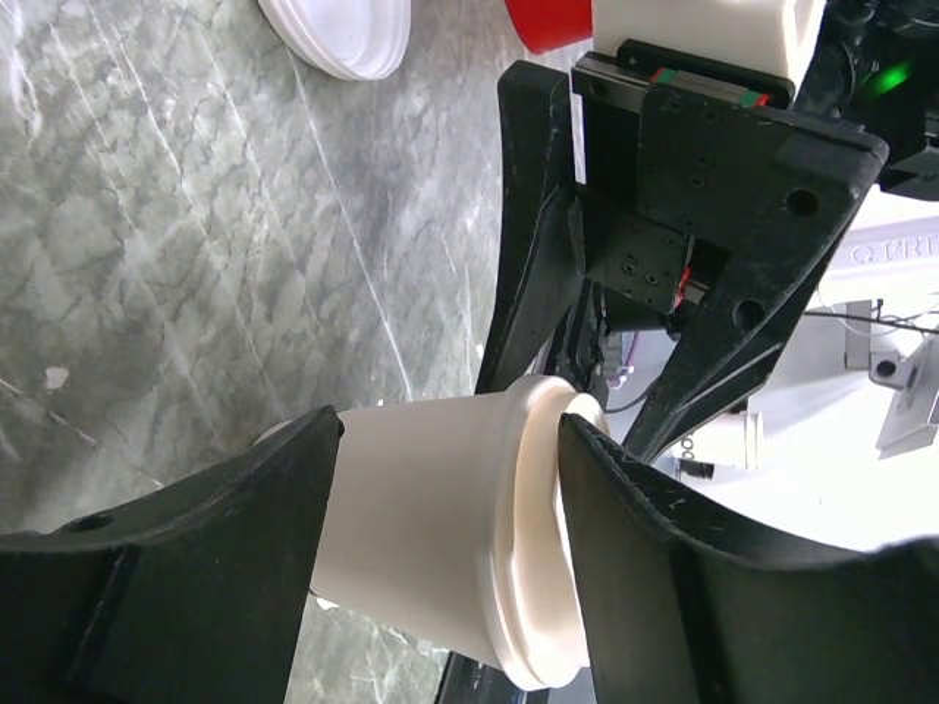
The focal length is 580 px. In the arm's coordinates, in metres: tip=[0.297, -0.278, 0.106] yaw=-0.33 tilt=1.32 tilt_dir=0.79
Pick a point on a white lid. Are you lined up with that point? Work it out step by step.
White lid: pixel (354, 40)
Where the gripper would land if it went straight down: (444, 423)
Error right in the picture ≈ 0.036 m (as if seen from straight overhead; perspective puts the point's pixel left of the landing spot)
Error up in the picture ≈ 0.170 m
Picture right, in the arm's axes = (cos(yaw), sin(yaw)) = (cos(-0.33), sin(-0.33)) = (0.946, -0.324)
Picture up, in the arm's axes = (-sin(yaw), cos(yaw)) = (0.324, 0.946)
Move = error right * picture right + error up * picture up = 0.036 * (0.946, -0.324) + 0.170 * (0.324, 0.946) = (0.089, 0.149) m
Goal = tip + move = (0.297, -0.278) + (0.089, 0.149) = (0.386, -0.129) m
Length of the move = sqrt(0.089^2 + 0.149^2) = 0.174 m
Lined up (within 0.02 m)? 0.174 >= 0.02, so no
